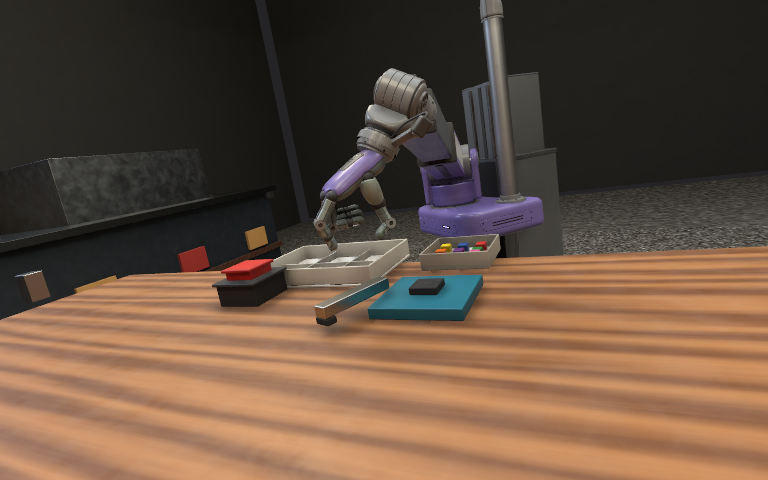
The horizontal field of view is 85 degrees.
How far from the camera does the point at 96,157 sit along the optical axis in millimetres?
2405

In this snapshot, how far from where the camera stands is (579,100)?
19.552 feet

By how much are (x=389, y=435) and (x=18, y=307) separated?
2180mm

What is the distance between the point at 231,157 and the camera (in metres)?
6.34

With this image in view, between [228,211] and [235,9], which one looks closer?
[228,211]

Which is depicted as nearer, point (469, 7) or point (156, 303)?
point (156, 303)

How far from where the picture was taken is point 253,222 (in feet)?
10.43

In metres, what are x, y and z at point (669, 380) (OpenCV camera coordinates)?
(0.246, 0.121, 0.359)

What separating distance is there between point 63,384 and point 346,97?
7323 mm

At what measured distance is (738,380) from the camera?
13.58 inches

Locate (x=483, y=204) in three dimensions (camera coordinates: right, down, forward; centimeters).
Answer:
(30.5, -10.9, 127.9)

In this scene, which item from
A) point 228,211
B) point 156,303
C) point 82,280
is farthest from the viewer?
point 228,211

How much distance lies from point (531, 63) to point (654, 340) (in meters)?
6.53

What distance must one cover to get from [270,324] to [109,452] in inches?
11.06

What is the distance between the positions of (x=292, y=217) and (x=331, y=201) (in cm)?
720.6

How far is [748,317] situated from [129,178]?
9.614ft

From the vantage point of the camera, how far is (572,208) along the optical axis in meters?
4.99

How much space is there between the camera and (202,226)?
2.74 m

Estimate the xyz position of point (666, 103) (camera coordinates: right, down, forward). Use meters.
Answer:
(3.767, -1.820, 5.569)

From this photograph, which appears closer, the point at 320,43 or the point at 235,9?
the point at 235,9

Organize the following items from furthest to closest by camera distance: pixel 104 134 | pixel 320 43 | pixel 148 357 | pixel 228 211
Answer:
pixel 320 43
pixel 104 134
pixel 228 211
pixel 148 357

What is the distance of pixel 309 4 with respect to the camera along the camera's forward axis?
7.21 metres

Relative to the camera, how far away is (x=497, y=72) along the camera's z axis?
1165 millimetres
